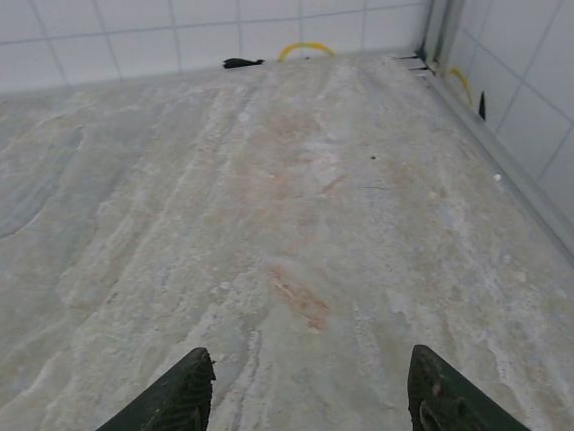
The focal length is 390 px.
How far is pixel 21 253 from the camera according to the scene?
28.0cm

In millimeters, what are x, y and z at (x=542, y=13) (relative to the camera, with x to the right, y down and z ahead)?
(229, -181, 343)

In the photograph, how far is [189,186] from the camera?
320mm

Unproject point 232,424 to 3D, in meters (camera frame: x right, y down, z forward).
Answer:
(-0.028, 0.107, 0.198)

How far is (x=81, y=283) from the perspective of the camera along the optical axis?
261 mm

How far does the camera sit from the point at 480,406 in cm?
6.2

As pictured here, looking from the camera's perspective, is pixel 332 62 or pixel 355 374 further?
pixel 332 62

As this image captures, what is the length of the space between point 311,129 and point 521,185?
0.188 m

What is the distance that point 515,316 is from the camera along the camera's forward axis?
0.231 m

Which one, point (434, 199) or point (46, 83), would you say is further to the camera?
point (46, 83)

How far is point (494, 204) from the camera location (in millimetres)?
295

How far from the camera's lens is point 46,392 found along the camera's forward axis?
214mm

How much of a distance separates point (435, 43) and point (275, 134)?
27.2 cm

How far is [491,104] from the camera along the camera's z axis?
1.415ft

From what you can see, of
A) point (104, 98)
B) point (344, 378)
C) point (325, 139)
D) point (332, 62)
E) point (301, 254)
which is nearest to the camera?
point (344, 378)

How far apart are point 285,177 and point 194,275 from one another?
0.367 feet

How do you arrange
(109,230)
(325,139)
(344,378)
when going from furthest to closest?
(325,139) → (109,230) → (344,378)

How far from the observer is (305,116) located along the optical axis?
1.251ft

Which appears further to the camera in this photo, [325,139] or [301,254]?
[325,139]

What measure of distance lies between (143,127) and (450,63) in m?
0.384

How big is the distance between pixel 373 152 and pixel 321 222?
94mm

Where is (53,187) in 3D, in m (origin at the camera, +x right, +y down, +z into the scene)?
(-0.191, -0.023, 0.325)

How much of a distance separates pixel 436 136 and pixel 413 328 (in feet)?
0.646
